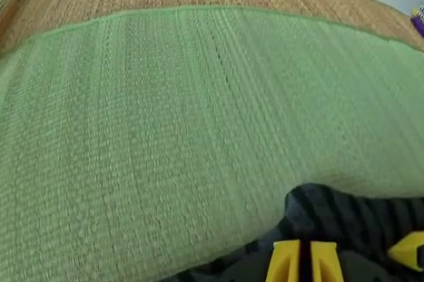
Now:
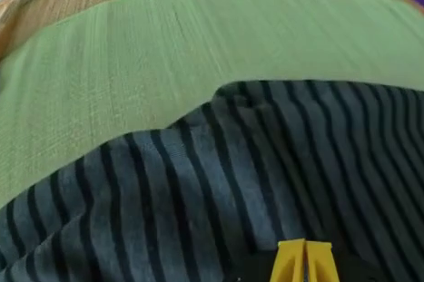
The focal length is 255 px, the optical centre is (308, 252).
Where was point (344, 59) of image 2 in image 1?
[401, 141]
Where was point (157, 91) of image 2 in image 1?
[201, 172]
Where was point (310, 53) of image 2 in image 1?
[371, 132]
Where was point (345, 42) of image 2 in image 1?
[399, 117]
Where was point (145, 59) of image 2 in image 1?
[180, 114]
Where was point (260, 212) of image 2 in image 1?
out of view
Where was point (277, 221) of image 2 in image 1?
out of view
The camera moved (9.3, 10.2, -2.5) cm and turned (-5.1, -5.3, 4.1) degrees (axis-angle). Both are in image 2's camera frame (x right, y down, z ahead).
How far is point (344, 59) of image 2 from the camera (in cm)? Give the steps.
Same point in image 1: (401, 141)
Lens distortion: too large to triangulate
Estimated depth: about 32.7 cm
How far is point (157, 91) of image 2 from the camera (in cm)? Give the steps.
Same point in image 1: (201, 172)
Lens distortion: too large to triangulate
Estimated depth: about 22.3 cm
